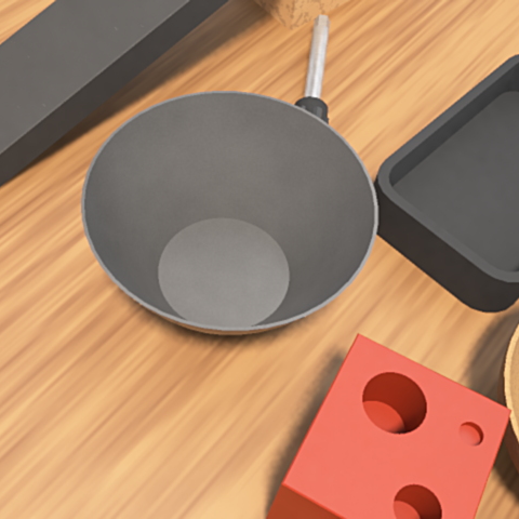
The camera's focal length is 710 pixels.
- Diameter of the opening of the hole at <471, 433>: 0.3 in
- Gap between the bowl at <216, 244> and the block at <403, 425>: 0.6 in
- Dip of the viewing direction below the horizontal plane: 57°
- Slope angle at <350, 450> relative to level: 0°
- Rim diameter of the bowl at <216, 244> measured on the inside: 4.4 in
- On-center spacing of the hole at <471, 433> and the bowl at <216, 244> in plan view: 4.7 in
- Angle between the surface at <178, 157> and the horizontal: 64°
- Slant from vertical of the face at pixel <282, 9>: 0°
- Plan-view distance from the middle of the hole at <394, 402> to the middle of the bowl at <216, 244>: 3.9 in
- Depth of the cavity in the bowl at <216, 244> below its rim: 2.2 in
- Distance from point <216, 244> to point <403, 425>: 4.7 in
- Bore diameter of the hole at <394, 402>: 0.9 in
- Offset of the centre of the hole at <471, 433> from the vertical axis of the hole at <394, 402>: 1.0 in
